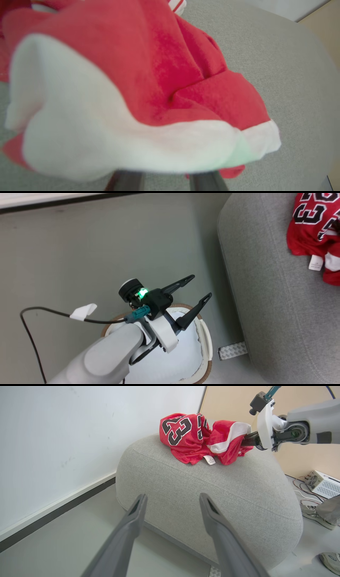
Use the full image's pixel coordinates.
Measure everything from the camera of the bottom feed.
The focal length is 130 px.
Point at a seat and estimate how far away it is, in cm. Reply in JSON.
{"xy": [212, 492], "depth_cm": 31.5}
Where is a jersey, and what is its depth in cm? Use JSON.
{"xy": [180, 436], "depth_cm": 32.3}
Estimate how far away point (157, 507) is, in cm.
37.9
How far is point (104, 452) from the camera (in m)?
0.568
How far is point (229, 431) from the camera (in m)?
0.323
